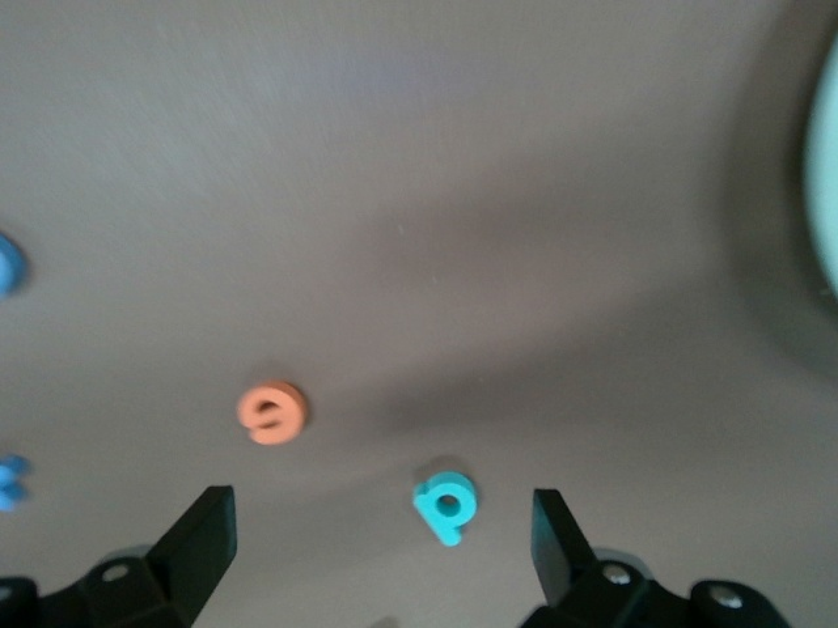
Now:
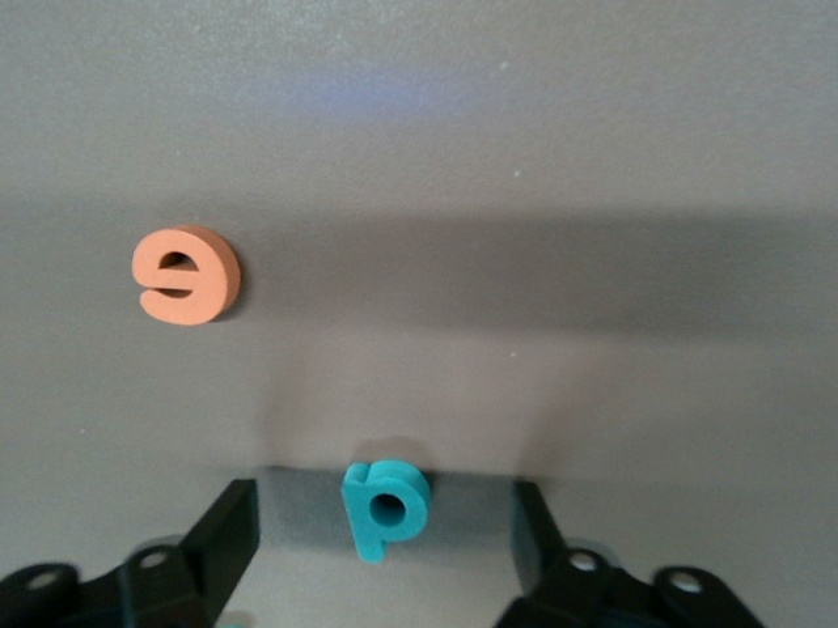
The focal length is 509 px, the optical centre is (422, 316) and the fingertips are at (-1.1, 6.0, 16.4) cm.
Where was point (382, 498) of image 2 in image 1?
[442, 498]
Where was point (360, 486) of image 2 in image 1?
[425, 496]
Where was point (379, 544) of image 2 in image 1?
[452, 530]
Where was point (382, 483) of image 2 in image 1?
[440, 489]
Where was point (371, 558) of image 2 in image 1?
[450, 541]
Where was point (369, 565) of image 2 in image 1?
[454, 549]
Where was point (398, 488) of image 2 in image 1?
[452, 489]
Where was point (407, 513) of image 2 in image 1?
[462, 504]
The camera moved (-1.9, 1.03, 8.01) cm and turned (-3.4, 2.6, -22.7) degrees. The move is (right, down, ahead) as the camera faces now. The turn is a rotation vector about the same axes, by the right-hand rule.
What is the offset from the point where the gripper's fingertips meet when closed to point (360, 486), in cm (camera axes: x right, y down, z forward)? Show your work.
In image 1: (425, 496)
Lens distortion: small
Corrected for the turn = (425, 496) rotated by (3.4, -2.6, 22.7) degrees = (340, 447)
Parallax in y = 447 - 486 = -39 px
Pixels from centre = 447 - 316 = 131 px
Depth = (focal length · move down - pixels from centre · move ahead) / parallax = (509 · 1.03 - 131 · 8.01) / (-39) = (524.27 - 1049.31) / (-39) = -525.04 / (-39) = 13.5 cm
Right of the camera = (x - centre x) · depth / focal length = (360 - 422) · 13.5 / 509 = -1.6 cm
Down from the camera = (y - centre y) · depth / focal length = (486 - 316) · 13.5 / 509 = 4.5 cm
From the fingertips = (right, down, depth) - fingertips = (-1.6, 4.5, 13.5) - (-1.1, 6.0, 16.4) = (-0.5, -1.5, -2.9) cm
Between the fingers? maybe
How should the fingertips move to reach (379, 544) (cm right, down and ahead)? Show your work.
In image 1: (452, 530)
Lens distortion: small
Corrected for the turn = (452, 530) rotated by (3.4, -2.6, 22.7) degrees = (352, 487)
Parallax in y = 487 - 544 = -57 px
Pixels from centre = 487 - 316 = 171 px
Depth = (focal length · move down - pixels from centre · move ahead) / parallax = (509 · 1.03 - 171 · 8.01) / (-57) = (524.27 - 1369.71) / (-57) = -845.44 / (-57) = 14.8 cm
Right of the camera = (x - centre x) · depth / focal length = (379 - 422) · 14.8 / 509 = -1.3 cm
Down from the camera = (y - centre y) · depth / focal length = (544 - 316) · 14.8 / 509 = 6.6 cm
From the fingertips = (right, down, depth) - fingertips = (-1.3, 6.6, 14.8) - (-1.1, 6.0, 16.4) = (-0.2, 0.6, -1.6) cm
Between the fingers? yes
